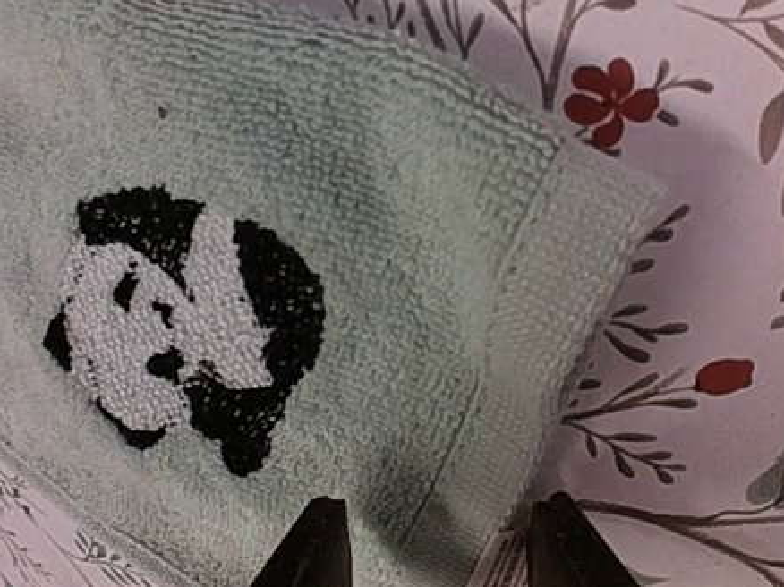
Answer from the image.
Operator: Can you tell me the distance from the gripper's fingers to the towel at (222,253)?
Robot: I estimate 5.8 centimeters.
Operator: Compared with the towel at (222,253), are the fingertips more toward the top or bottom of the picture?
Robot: The fingertips are nearer the bottom of the picture than the towel at (222,253).
